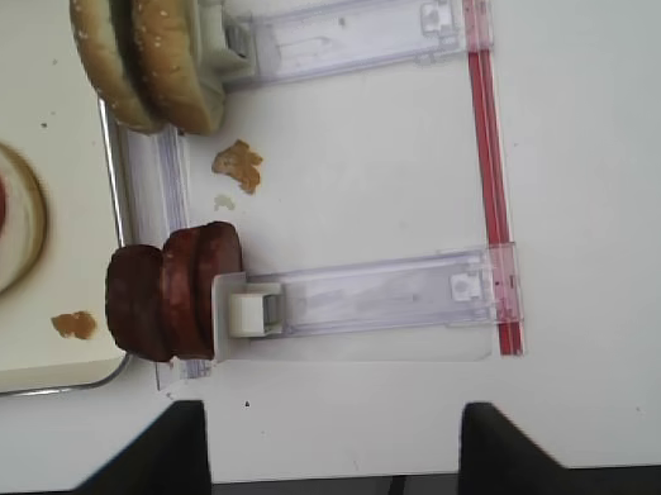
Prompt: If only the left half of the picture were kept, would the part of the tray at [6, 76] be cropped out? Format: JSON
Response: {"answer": "no"}

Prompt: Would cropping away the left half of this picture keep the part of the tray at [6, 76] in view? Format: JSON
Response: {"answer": "no"}

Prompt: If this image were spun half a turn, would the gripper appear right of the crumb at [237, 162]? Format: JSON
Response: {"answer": "no"}

